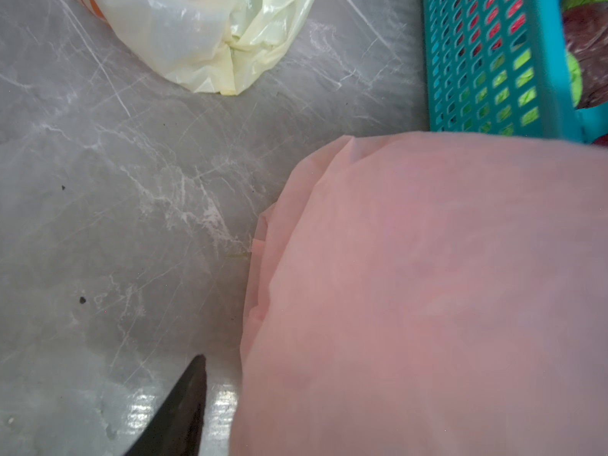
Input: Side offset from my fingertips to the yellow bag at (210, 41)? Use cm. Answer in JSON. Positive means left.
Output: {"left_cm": 3}
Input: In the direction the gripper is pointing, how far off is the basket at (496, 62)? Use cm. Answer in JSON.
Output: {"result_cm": 13}
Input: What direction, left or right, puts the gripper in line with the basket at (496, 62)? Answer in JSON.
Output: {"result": "right"}
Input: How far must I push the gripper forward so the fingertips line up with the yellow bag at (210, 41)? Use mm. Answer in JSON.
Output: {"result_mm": 115}
